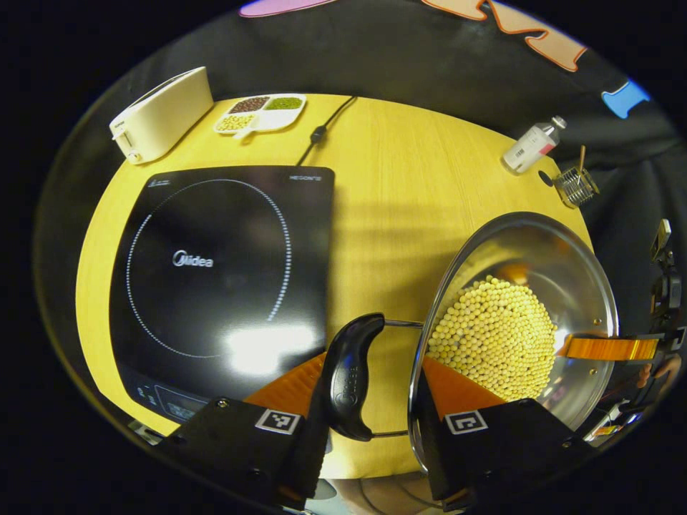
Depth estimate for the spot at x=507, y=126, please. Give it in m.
~0.313 metres
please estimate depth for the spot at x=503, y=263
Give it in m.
~0.155 metres
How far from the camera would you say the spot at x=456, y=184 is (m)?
~0.241 metres
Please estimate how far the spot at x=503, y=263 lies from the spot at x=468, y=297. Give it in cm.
~4.6 centimetres
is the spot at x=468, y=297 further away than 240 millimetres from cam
no
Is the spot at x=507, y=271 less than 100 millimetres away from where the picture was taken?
no
